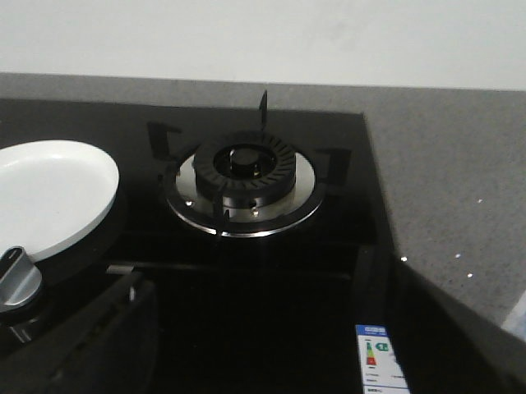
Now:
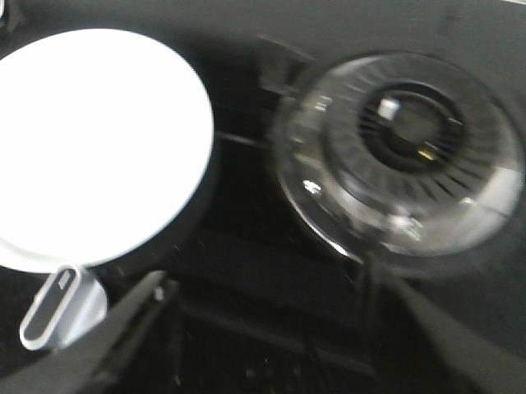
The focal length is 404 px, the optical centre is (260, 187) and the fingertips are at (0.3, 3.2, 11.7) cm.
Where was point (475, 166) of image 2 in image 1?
[282, 171]
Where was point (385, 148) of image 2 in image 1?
[230, 173]
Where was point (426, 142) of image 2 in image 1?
[253, 165]
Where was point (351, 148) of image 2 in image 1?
[209, 171]
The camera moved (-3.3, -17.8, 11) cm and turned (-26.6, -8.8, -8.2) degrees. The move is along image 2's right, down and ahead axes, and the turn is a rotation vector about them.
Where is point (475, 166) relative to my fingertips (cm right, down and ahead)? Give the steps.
Same point in image 1: (282, 171)
Lens distortion: small
Without the rotation = (282, 171) rotated by (26.6, 8.8, 8.2) degrees = (371, -29)
Shift in y = -29 − 166 = -195 px
Pixels from centre = -29 − 187 = -216 px
Depth = (focal length × move down − pixels from centre × move ahead) / shift = (404 × (-17.8) − (-216) × 11) / (-195) = (-7191.2 − (-2376)) / (-195) = -4815.2 / (-195) = 24.7 cm
Right of the camera = (x − centre x) × depth / focal length = (475 − 260) × 24.7 / 404 = 13.1 cm
Down from the camera = (y − centre y) × depth / focal length = (166 − 187) × 24.7 / 404 = -1.3 cm
Offset = (right, down, depth) − fingertips = (13.1, -1.3, 24.7) − (0.3, 3.2, 11.7) = (12.8, -4.5, 13.0) cm
Would closing now pinch that exact spot? no
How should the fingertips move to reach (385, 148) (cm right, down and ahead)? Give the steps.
Same point in image 1: (230, 173)
Lens distortion: small
Without the rotation = (230, 173) rotated by (26.6, 8.8, 8.2) degrees = (311, -33)
Shift in y = -33 − 148 = -181 px
Pixels from centre = -33 − 187 = -220 px
Depth = (focal length × move down − pixels from centre × move ahead) / shift = (404 × (-17.8) − (-220) × 11) / (-181) = (-7191.2 − (-2420)) / (-181) = -4771.2 / (-181) = 26.4 cm
Right of the camera = (x − centre x) × depth / focal length = (385 − 260) × 26.4 / 404 = 8.2 cm
Down from the camera = (y − centre y) × depth / focal length = (148 − 187) × 26.4 / 404 = -2.5 cm
Offset = (right, down, depth) − fingertips = (8.2, -2.5, 26.4) − (0.3, 3.2, 11.7) = (7.9, -5.7, 14.7) cm
Would closing now pinch that exact spot? no
